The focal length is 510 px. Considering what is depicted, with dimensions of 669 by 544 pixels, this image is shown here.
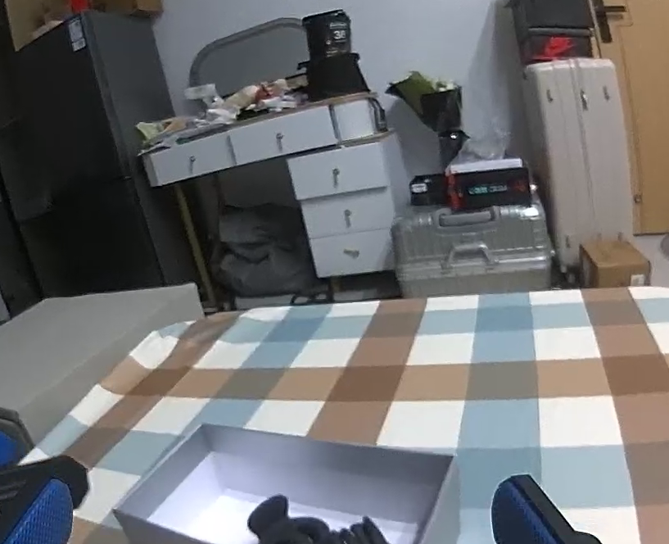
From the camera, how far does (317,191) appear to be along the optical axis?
1.777 m

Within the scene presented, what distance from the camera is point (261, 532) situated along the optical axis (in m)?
0.265

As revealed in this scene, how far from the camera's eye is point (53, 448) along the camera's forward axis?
17.36 inches

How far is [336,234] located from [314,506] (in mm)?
1538

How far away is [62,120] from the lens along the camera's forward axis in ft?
6.298

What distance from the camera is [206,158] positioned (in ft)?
6.019

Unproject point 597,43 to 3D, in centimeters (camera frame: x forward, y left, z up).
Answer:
(157.0, -99.0, 87.1)

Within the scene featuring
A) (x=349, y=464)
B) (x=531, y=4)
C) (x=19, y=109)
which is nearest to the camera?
(x=349, y=464)

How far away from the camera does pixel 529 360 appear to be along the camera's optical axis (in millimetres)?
441

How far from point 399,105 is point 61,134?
1.452 metres

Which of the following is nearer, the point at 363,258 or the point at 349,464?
the point at 349,464

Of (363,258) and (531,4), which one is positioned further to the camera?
(363,258)

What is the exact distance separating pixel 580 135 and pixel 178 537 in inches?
61.71

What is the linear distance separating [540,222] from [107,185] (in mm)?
1668

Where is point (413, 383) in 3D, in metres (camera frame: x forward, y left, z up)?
(0.448, -0.073, -0.100)

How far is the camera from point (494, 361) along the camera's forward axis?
0.454 m

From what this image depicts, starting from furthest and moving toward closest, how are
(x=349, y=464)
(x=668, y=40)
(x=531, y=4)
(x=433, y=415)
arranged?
(x=668, y=40) > (x=531, y=4) > (x=433, y=415) > (x=349, y=464)

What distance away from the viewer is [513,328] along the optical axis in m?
0.510

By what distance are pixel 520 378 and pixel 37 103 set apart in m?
2.299

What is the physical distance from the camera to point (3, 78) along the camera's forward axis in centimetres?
199.1

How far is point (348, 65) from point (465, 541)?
5.449ft

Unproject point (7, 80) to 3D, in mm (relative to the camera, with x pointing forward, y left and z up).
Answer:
(1990, 1568, 1006)
